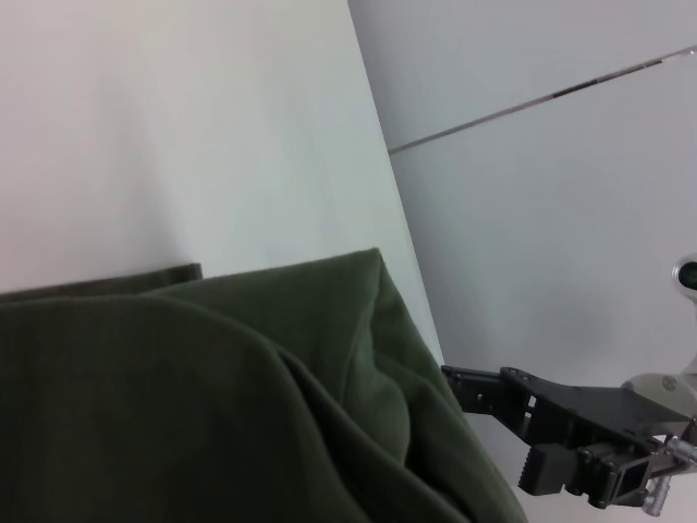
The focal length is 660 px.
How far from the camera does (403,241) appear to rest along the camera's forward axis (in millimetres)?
655

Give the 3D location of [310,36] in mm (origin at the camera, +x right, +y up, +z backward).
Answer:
(-26, 197, -572)

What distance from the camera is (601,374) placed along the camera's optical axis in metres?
0.655

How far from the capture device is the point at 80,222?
0.981 feet

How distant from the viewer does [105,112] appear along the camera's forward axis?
330mm

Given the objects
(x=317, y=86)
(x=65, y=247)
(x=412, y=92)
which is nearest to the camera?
(x=65, y=247)

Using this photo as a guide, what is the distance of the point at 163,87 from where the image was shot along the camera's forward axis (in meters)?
0.376

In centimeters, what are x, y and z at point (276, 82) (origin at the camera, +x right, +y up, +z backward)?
(-4.8, 13.7, -49.7)

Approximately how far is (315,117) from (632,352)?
0.375 m

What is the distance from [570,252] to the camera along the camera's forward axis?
25.44 inches

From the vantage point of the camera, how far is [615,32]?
1.954 feet

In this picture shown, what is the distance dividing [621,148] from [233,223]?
0.390 m

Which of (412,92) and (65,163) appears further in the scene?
(412,92)

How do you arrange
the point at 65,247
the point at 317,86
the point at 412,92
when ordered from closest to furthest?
the point at 65,247, the point at 317,86, the point at 412,92

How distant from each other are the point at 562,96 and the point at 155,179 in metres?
0.424

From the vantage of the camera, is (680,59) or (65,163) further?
(680,59)

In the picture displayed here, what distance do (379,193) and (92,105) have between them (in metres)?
0.343

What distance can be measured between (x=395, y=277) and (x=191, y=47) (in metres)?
0.290

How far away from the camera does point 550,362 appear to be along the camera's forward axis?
674 mm

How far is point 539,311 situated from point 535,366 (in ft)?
0.192

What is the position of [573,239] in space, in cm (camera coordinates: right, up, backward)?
(22.4, 2.6, -64.3)

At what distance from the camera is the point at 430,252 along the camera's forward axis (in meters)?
0.704

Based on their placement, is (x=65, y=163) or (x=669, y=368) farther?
(x=669, y=368)
